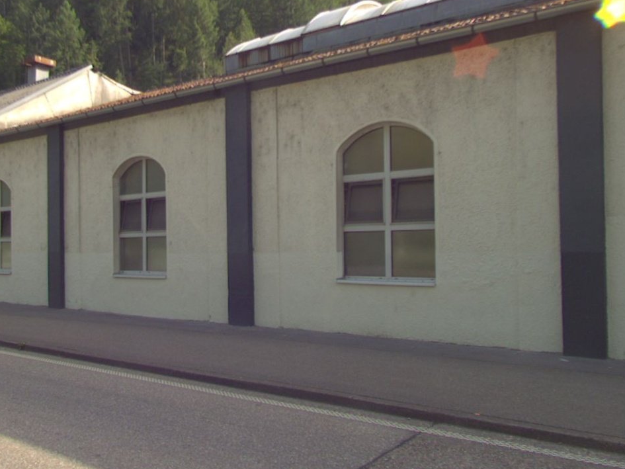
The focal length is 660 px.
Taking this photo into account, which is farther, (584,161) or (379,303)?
(379,303)

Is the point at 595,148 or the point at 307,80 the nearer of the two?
the point at 595,148

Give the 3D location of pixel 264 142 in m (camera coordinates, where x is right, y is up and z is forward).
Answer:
(-0.78, 1.42, 10.45)

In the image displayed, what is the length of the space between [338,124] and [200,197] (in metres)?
2.83

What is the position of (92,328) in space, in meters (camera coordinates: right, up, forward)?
(-3.42, -1.43, 9.90)

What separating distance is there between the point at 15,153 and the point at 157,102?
15.4 feet

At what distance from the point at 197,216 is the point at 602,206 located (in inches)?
237

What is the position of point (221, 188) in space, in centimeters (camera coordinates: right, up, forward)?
(-152, 74, 1087)

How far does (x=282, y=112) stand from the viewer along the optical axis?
1026cm

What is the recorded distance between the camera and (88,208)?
12.7 meters

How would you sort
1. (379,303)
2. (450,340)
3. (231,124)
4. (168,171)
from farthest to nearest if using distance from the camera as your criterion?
(168,171) > (231,124) > (379,303) > (450,340)

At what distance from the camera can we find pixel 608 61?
8.02 meters

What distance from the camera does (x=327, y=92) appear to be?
9860 mm

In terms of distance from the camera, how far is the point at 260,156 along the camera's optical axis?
34.4 ft

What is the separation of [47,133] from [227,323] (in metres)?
6.04

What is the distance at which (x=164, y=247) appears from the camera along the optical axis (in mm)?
11907

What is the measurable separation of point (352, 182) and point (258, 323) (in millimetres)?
2617

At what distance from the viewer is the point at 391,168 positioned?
375 inches

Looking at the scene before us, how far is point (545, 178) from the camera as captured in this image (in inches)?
329

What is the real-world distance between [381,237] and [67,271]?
271 inches

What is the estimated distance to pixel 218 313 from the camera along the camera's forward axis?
1092cm

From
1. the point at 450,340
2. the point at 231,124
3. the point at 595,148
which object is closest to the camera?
the point at 595,148

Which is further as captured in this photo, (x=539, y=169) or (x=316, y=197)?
(x=316, y=197)
